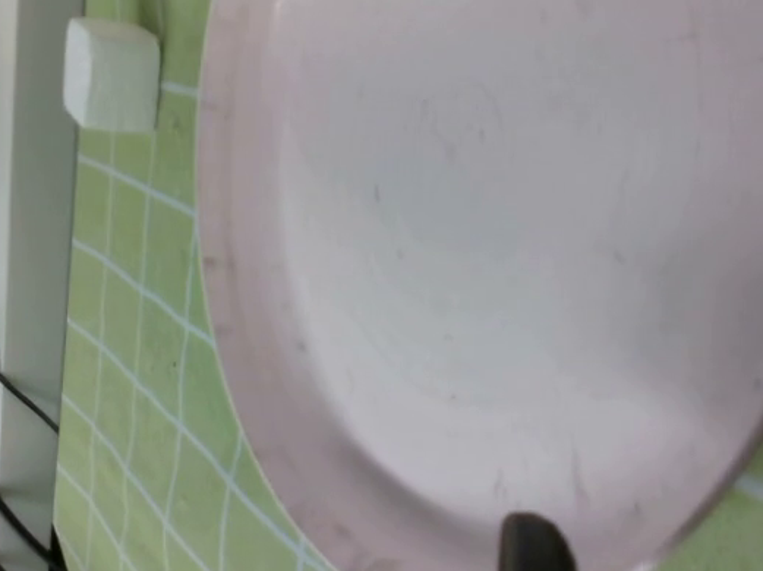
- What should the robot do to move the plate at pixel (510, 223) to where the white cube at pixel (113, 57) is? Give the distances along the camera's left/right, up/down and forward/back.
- Left: 0.113 m / up: 0.076 m / forward: 0.139 m
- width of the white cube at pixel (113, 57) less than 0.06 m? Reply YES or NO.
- YES
